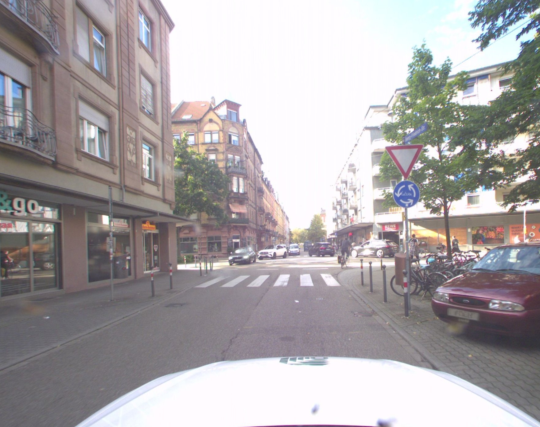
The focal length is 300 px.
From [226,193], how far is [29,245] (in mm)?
25686

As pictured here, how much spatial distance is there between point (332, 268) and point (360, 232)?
84.2 feet

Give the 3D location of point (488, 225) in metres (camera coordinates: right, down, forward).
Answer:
(21.33, 1.16, 26.96)

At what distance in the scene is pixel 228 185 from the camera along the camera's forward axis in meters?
41.8

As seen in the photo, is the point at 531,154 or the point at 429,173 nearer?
the point at 531,154

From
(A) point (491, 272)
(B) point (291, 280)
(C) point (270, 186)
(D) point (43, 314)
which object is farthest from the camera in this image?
(C) point (270, 186)

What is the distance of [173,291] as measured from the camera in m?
10.3

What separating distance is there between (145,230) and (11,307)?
9.06 metres

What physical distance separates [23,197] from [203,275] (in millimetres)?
8379

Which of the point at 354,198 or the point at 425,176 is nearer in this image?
the point at 425,176

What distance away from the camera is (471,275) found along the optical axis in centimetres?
460

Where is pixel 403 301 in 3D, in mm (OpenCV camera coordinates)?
(3211, 2075, 6678)

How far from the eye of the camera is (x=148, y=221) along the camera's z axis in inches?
680

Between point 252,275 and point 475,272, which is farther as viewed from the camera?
point 252,275

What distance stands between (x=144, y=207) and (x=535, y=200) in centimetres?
1657

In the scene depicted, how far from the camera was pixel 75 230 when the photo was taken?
11.2m

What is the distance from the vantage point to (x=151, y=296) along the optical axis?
9234 mm

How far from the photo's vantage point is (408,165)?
626 cm

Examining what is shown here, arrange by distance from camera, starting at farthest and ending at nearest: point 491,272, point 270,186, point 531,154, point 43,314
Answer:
1. point 270,186
2. point 43,314
3. point 531,154
4. point 491,272

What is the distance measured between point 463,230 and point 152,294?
29459 mm

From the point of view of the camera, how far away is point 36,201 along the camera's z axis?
30.0ft

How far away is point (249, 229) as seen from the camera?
44.9 metres

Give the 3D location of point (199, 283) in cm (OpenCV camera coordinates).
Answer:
(-286, 290, 1256)
